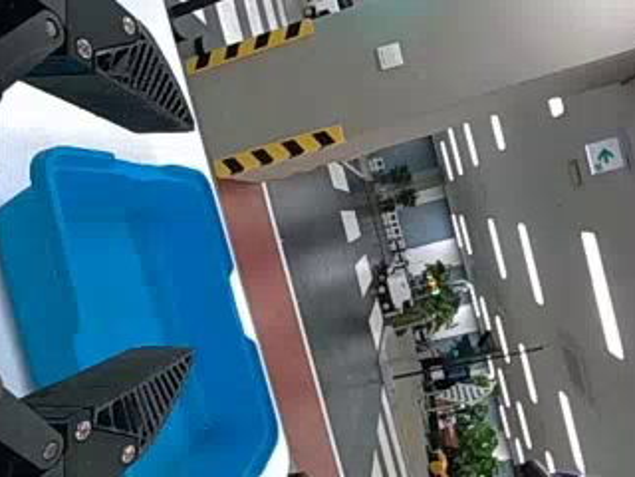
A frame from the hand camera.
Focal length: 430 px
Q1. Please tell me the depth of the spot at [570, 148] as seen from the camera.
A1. 394 centimetres

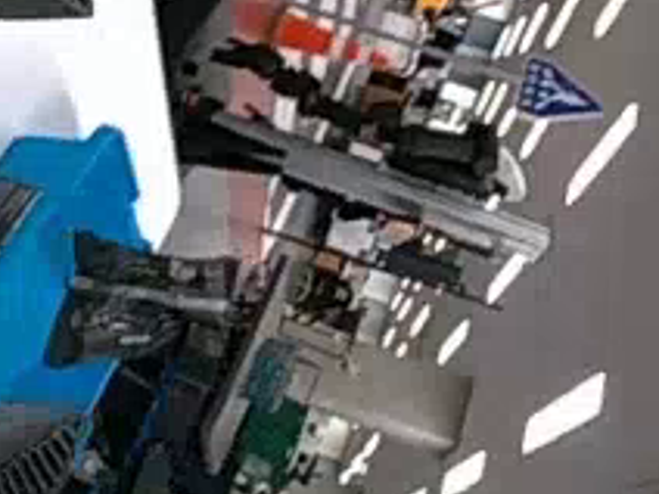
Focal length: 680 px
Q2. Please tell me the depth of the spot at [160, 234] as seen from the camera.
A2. 93 centimetres

